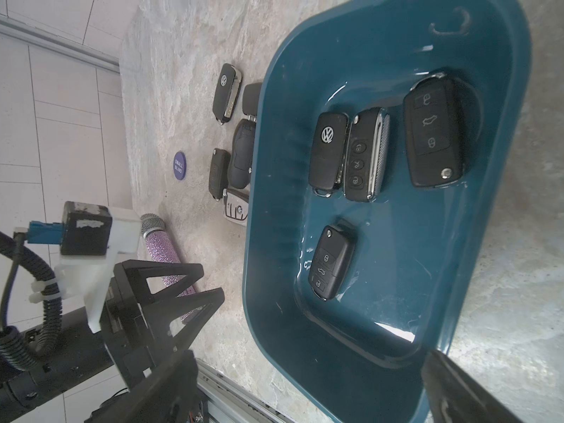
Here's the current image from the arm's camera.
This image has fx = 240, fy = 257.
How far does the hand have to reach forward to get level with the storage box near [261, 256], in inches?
4.7
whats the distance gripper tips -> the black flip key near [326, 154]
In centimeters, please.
15.8
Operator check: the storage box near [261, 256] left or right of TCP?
left
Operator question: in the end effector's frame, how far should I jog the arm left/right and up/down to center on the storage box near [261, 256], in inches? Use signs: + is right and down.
[-1.7, 1.3]
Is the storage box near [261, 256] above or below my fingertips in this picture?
above
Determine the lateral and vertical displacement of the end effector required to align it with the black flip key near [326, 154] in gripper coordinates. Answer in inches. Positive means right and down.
[0.6, -1.8]
